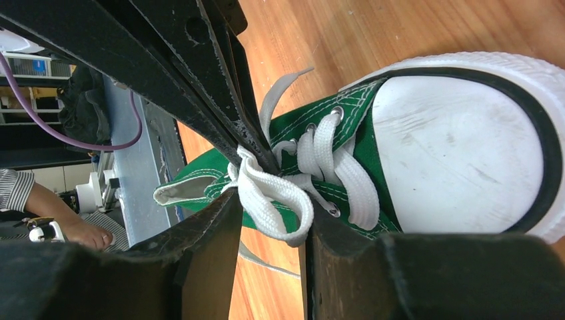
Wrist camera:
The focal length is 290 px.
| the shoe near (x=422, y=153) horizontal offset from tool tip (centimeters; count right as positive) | +5.5 |
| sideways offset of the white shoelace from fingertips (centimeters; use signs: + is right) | +3.0 |
